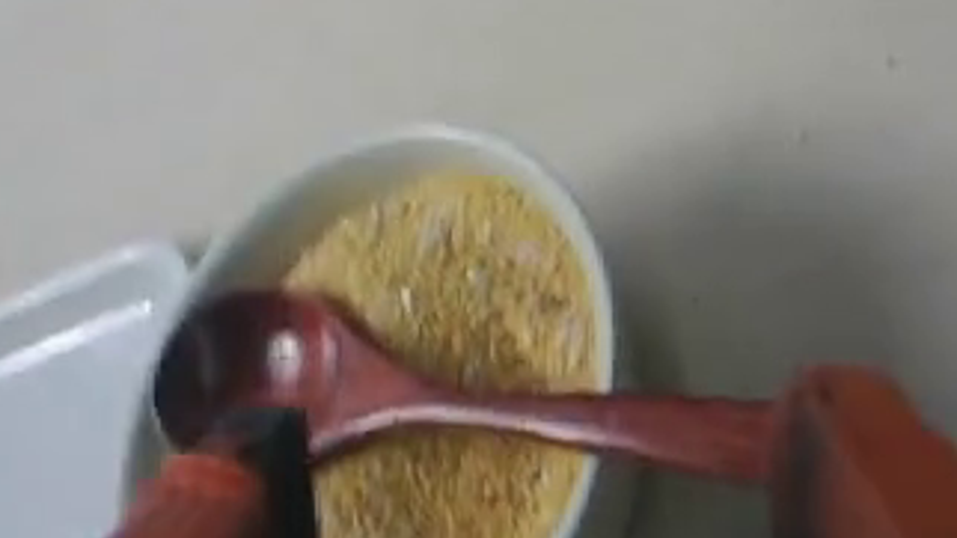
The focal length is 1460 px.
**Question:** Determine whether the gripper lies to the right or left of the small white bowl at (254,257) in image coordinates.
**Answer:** right

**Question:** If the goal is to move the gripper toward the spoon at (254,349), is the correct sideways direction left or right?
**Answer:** left

